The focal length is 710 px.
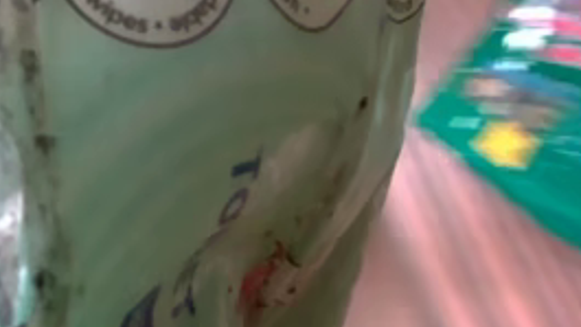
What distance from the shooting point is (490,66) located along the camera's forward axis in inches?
11.43

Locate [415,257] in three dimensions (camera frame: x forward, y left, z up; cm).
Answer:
(32.6, -5.2, -4.1)

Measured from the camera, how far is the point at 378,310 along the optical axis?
0.34m

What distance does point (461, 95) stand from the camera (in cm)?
29.5

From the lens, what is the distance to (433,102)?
30.6 cm

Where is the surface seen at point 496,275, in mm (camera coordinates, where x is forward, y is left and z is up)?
(297, -77, -43)

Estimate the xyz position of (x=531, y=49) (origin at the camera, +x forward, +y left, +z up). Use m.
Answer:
(0.276, -0.085, 0.042)

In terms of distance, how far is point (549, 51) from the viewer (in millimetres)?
269

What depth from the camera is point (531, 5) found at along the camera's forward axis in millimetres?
284

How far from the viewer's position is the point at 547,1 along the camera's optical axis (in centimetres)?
27.9

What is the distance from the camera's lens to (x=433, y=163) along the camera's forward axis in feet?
1.08

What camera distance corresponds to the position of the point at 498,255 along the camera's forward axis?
0.976ft
